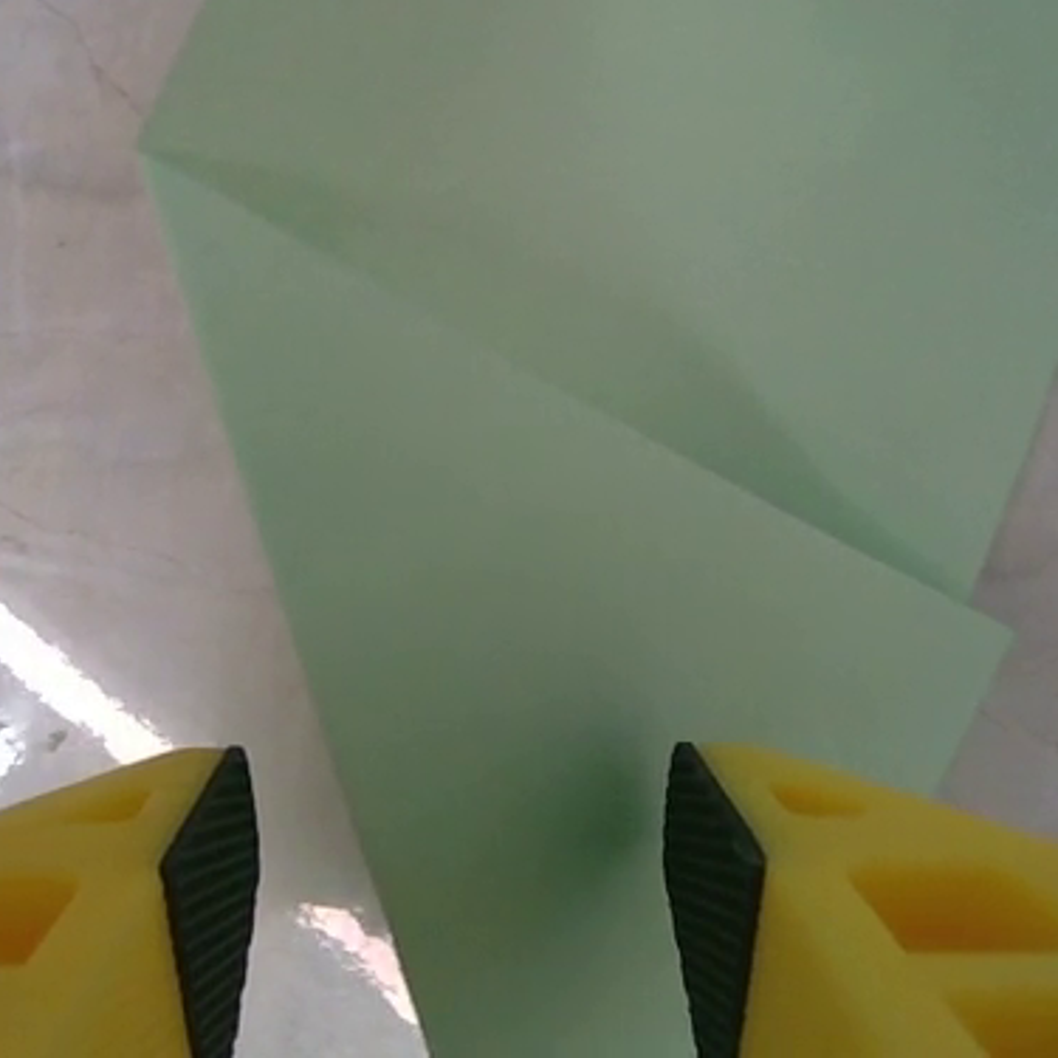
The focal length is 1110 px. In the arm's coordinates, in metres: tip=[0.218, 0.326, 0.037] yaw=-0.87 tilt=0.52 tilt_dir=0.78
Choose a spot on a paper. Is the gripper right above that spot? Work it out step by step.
Paper: pixel (681, 131)
Spot straight below the gripper: (468, 732)
Offset right in the picture ≈ 0.024 m
Offset up in the picture ≈ 0.063 m
Picture right, in the arm's axes = (cos(yaw), sin(yaw)) = (cos(-0.87), sin(-0.87)) = (0.645, -0.764)
Picture up, in the arm's axes = (-sin(yaw), cos(yaw)) = (0.764, 0.645)
Move = offset right × picture right + offset up × picture up = 0.024 × (0.645, -0.764) + 0.063 × (0.764, 0.645) = (0.064, 0.022) m
New position = tip + move = (0.218, 0.326) + (0.064, 0.022) = (0.282, 0.348) m
Distance to move = √(0.064² + 0.022²) = 0.068 m
Lined up (within 0.02 m)? 0.068 ≥ 0.02, so no
